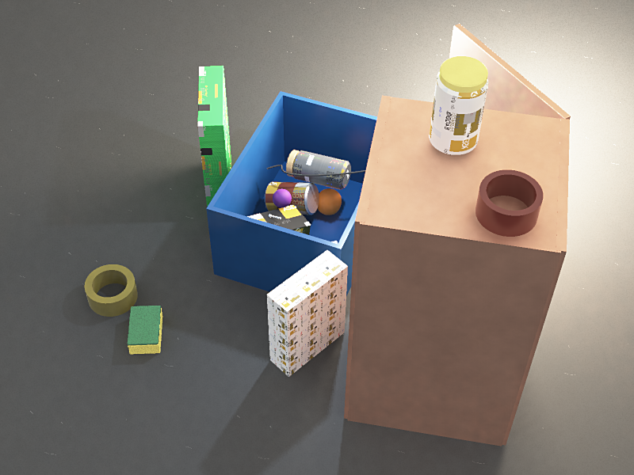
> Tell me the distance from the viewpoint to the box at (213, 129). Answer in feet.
6.8 ft
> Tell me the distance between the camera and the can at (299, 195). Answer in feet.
7.3 ft
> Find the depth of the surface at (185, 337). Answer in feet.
6.9 ft
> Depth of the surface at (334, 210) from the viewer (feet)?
7.5 ft
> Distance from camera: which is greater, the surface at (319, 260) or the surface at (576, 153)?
The surface at (576, 153)
